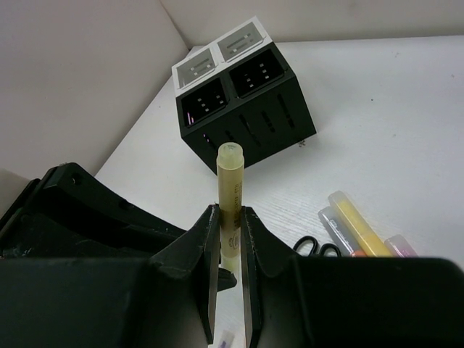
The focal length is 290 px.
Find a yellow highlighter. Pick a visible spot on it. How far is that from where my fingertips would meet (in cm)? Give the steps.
Where the fingertips would meet: pixel (229, 212), depth ≈ 14.9 cm
Yellow highlighter: pixel (370, 242), depth ≈ 34.0 cm
Forward = object depth - fingertip depth = 34.0 - 14.9 = 19.1 cm
Right of the fingertips ≈ 16.9 cm
Down from the fingertips ≈ 6.3 cm
Straight-line distance = √(forward² + right² + down²) = √(19.1² + 16.9² + 6.3²) = 26.3 cm
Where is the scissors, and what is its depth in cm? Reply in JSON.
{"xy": [329, 246], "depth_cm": 36.7}
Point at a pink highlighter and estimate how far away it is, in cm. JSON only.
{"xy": [396, 244], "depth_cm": 33.0}
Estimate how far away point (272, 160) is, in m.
0.495
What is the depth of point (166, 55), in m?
0.831
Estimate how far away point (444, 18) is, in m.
0.454
